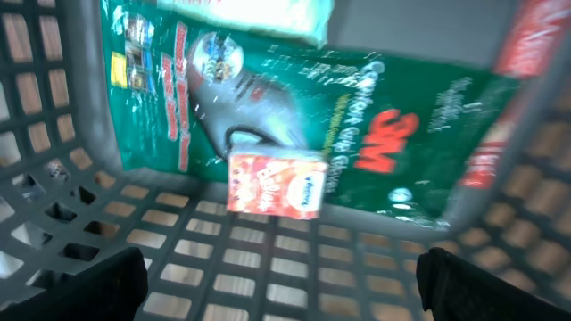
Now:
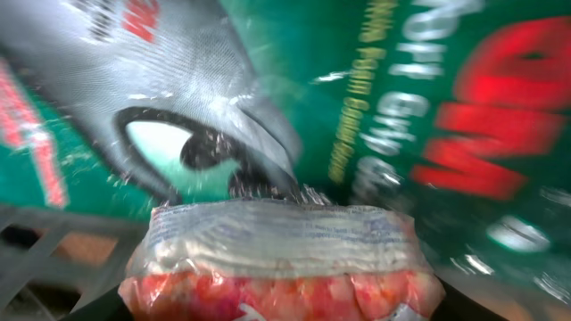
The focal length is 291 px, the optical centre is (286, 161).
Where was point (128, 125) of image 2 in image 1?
[233, 133]
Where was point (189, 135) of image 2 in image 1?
[259, 139]
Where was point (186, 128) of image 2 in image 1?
[259, 136]
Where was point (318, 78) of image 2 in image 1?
[317, 122]
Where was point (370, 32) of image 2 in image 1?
[337, 108]
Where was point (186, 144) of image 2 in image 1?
[256, 144]
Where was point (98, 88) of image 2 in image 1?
[225, 117]
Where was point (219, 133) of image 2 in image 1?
[273, 140]
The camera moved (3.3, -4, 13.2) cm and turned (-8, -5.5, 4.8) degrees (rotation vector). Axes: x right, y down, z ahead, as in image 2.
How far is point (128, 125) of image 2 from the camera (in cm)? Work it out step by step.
In image 1: (233, 133)
Lens distortion: small
With the camera's turn undone = (233, 133) rotated by (8, 5.5, -4.8) degrees = (257, 95)
Disparity in x = 257 - 128 = 129 px
Pixels from centre = 257 - 286 = -29 px
Depth = (focal length * move right - pixels from centre * move ahead) / disparity = (291 * 3.3 - (-29) * 13.2) / 129 = (960.3 - (-382.8)) / 129 = 1343.1 / 129 = 10.4 cm
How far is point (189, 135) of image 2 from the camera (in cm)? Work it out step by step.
In image 1: (259, 139)
Lens distortion: small
With the camera's turn undone = (259, 139) rotated by (8, 5.5, -4.8) degrees = (283, 99)
Disparity in x = 283 - 189 = 94 px
Pixels from centre = 283 - 286 = -3 px
Depth = (focal length * move right - pixels from centre * move ahead) / disparity = (291 * 3.3 - (-3) * 13.2) / 94 = (960.3 - (-39.6)) / 94 = 999.9 / 94 = 10.6 cm
